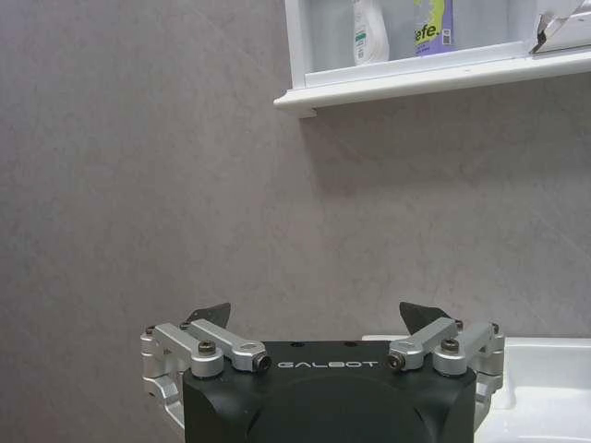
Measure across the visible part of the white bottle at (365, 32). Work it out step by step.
Physical span ≈ 4.0 cm
Edge pixels: (353, 32), (385, 32)
Span in the image = 385 − 353 = 32 px
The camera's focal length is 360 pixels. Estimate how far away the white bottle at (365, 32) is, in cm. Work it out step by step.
Distance = focal length × physical span ÷ span in the image = 360 × 4.0 ÷ 32 = 45.0 cm
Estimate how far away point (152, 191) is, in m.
0.67
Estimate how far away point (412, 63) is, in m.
0.43
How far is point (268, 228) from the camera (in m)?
0.63
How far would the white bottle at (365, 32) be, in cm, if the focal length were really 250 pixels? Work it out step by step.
Distance = focal length × physical span ÷ span in the image = 250 × 4.0 ÷ 32 = 31.2 cm
